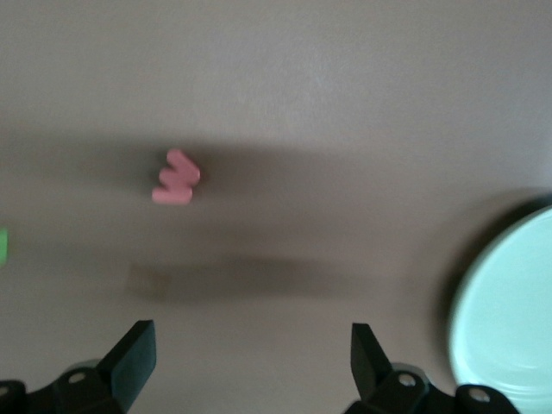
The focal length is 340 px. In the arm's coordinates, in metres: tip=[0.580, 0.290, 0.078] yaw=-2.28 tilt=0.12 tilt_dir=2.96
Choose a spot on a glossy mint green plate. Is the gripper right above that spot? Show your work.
Glossy mint green plate: at (501, 323)
Spot straight below the gripper: (255, 264)
Gap right in the image ≈ 0.194 m
Gap up in the image ≈ -0.056 m
Image right, in the arm's axes = (cos(yaw), sin(yaw)) = (cos(-2.28), sin(-2.28)) = (-0.651, -0.759)
Image up, in the arm's axes = (-sin(yaw), cos(yaw)) = (0.759, -0.651)
Move = gap right * image right + gap up * image up = 0.194 * (-0.651, -0.759) + (-0.056) * (0.759, -0.651) = (-0.169, -0.111) m
Target = tip + move = (0.580, 0.290) + (-0.169, -0.111) = (0.411, 0.179) m
Length of the move = sqrt((-0.169)^2 + (-0.111)^2) = 0.202 m
Lined up (within 0.02 m)? 0.202 >= 0.02, so no
